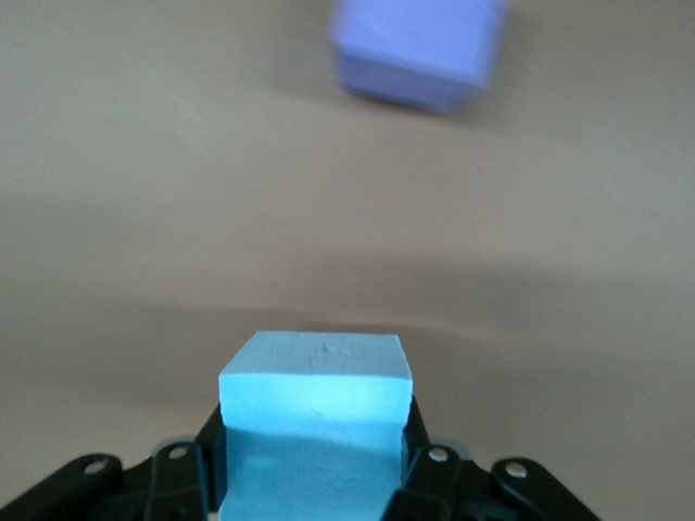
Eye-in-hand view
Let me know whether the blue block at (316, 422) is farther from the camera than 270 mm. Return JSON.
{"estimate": false}
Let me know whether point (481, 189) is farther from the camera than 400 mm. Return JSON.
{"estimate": false}
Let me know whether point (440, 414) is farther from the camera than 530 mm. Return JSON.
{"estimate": false}
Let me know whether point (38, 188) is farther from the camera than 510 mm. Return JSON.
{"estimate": false}
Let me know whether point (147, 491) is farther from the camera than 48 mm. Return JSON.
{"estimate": true}
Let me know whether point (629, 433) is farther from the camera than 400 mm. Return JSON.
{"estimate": false}
